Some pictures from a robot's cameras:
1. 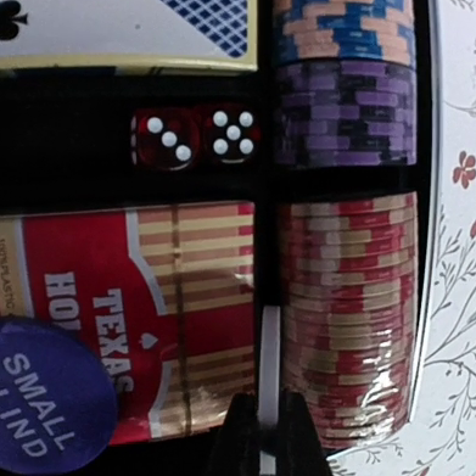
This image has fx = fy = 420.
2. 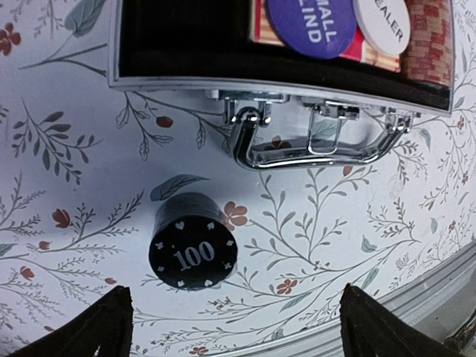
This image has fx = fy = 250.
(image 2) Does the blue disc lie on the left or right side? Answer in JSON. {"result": "right"}
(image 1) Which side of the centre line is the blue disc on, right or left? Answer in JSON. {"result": "left"}
